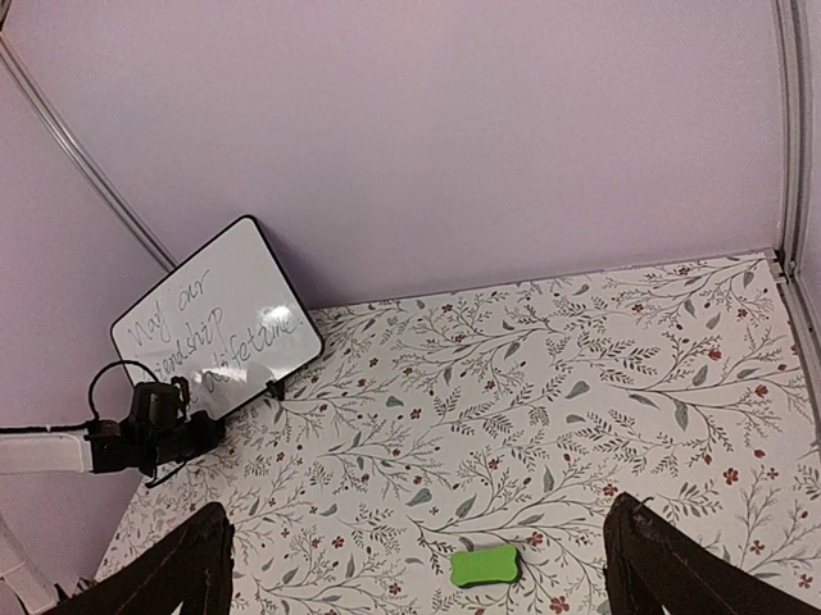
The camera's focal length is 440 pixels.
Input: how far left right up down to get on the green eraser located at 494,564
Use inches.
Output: Shift 3.1 inches to the right and 11.7 inches down.
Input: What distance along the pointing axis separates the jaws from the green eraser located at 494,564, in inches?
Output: Around 6.5 inches forward.
